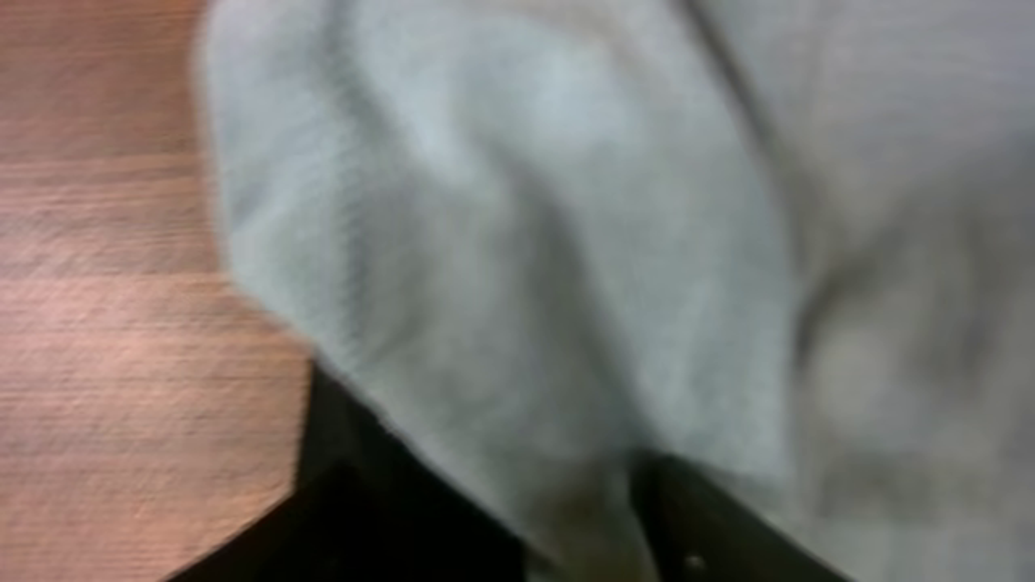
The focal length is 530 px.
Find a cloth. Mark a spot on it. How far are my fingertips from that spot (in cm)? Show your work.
Where the fingertips would meet: pixel (511, 481), depth ≈ 9.5 cm
Cloth: pixel (573, 199), depth ≈ 11.2 cm
Forward = object depth - fingertip depth = 11.2 - 9.5 = 1.7 cm
Right of the fingertips ≈ 1.3 cm
Down from the fingertips ≈ -5.4 cm
Total distance = √(forward² + right² + down²) = √(1.7² + 1.3² + (-5.4)²) = 5.8 cm
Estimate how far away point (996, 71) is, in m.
0.111
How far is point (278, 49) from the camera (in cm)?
11.2
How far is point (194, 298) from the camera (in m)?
0.115
